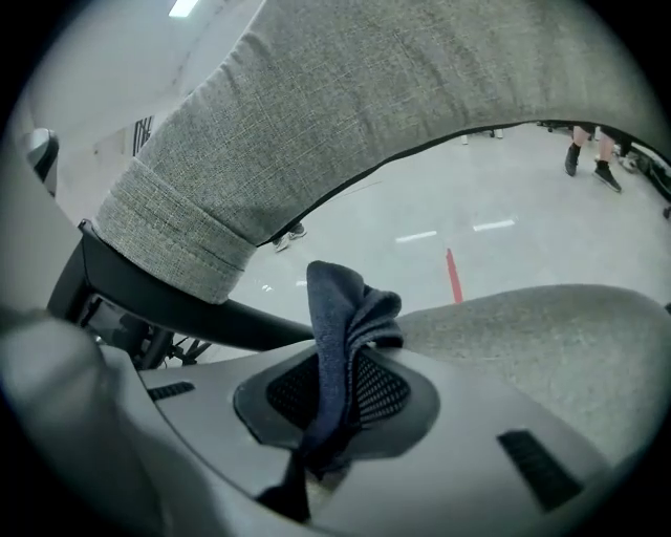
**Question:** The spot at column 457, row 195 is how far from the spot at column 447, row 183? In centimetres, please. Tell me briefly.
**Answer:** About 22.7 cm.

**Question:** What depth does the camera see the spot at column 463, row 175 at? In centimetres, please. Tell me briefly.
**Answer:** Estimated at 98.1 cm.

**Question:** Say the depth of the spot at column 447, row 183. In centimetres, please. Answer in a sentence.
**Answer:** It's roughly 101.7 cm from the lens.

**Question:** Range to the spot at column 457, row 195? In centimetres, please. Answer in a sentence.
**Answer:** I'd say 87.4 cm.

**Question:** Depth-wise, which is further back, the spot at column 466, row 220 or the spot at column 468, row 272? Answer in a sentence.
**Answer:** The spot at column 466, row 220 is further away.

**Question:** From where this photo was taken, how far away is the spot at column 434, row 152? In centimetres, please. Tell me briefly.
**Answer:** Roughly 152.2 cm from the viewpoint.

